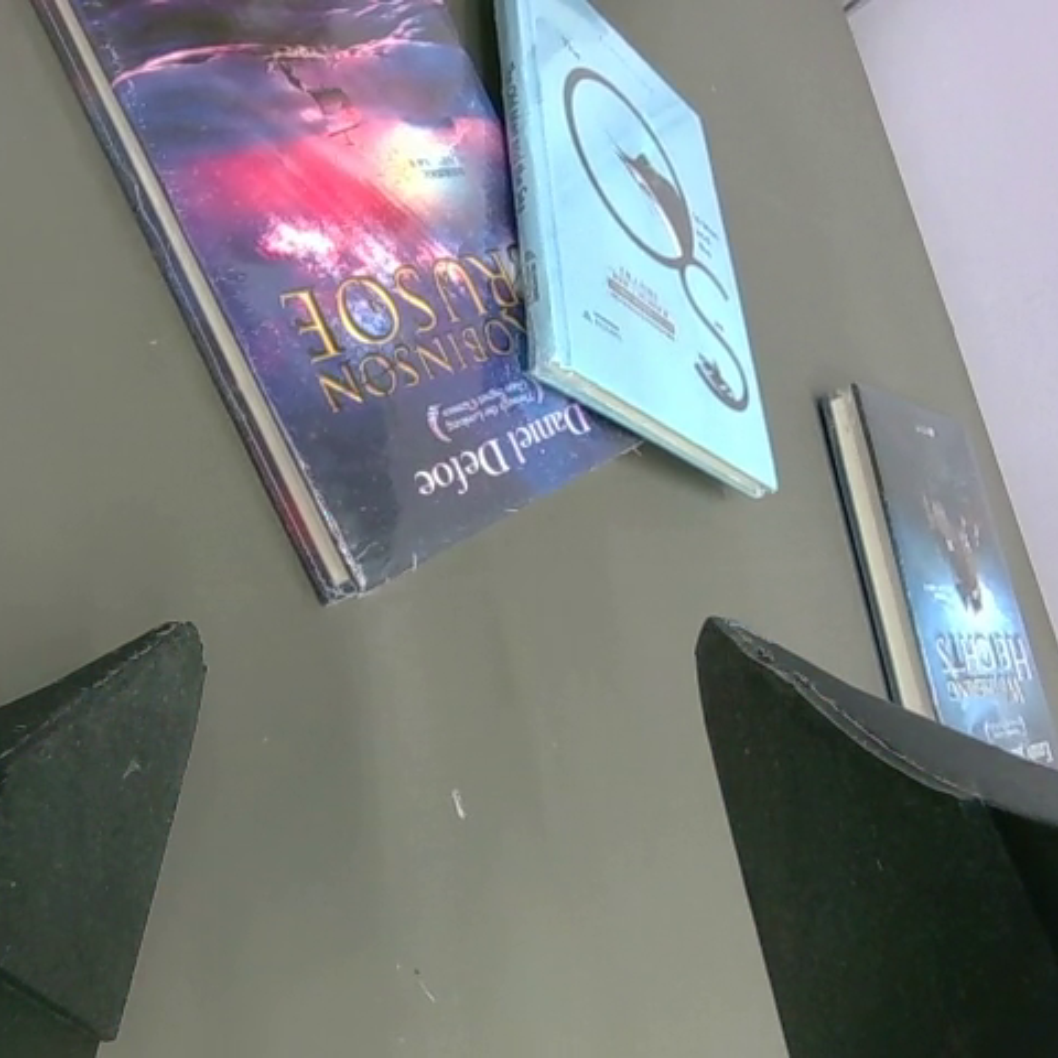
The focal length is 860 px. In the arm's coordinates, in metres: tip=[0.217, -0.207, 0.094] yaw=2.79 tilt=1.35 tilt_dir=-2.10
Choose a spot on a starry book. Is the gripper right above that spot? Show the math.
Starry book: pixel (955, 649)
Going straight down, the gripper lands at: (235, 716)
Offset right in the picture ≈ 0.377 m
Offset up in the picture ≈ 0.080 m
Picture right, in the arm's axes = (cos(yaw), sin(yaw)) = (cos(2.79), sin(2.79)) = (-0.939, 0.344)
Picture up, in the arm's axes = (-sin(yaw), cos(yaw)) = (-0.344, -0.939)
Move = offset right × picture right + offset up × picture up = 0.377 × (-0.939, 0.344) + 0.080 × (-0.344, -0.939) = (-0.382, 0.055) m
New position = tip + move = (0.217, -0.207) + (-0.382, 0.055) = (-0.165, -0.152) m
Length of the move = √((-0.382)² + 0.055²) = 0.386 m
Lined up (within 0.02 m)? 0.386 ≥ 0.02, so no
